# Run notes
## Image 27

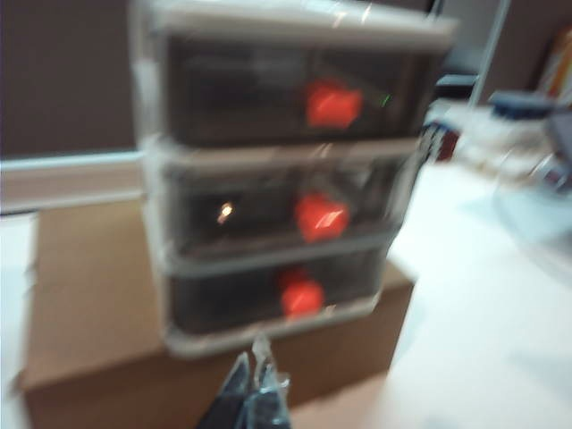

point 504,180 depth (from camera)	0.73 meters.
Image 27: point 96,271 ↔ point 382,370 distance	0.23 meters.
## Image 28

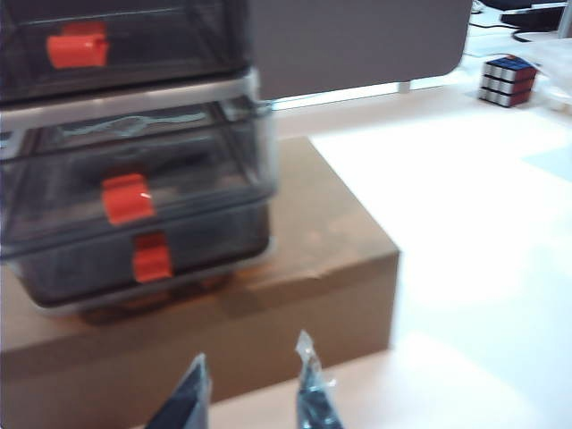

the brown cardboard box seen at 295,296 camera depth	0.24 meters.
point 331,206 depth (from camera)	0.30 meters.
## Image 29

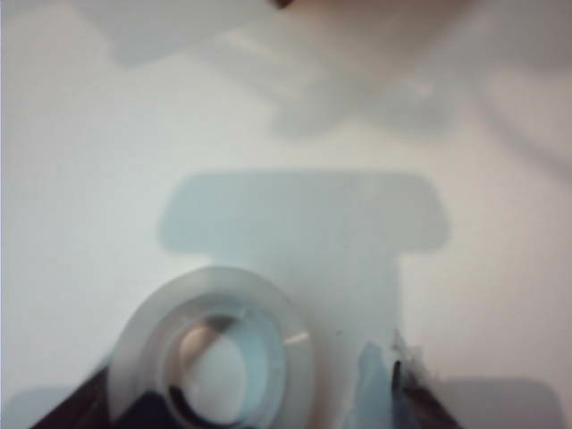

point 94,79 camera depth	0.14 meters.
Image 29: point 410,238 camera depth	0.13 meters.
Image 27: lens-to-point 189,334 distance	0.23 meters.
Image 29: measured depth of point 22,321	0.12 meters.
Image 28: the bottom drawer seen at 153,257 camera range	0.20 meters.
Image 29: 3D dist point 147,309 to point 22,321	0.04 meters.
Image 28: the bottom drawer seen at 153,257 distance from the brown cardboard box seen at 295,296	0.09 meters.
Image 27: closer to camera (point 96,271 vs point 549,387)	Point 96,271.
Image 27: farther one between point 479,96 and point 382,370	Point 479,96.
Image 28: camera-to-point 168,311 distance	0.22 meters.
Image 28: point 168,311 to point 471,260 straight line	0.28 meters.
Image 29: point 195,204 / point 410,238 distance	0.07 meters.
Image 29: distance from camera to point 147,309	0.12 meters.
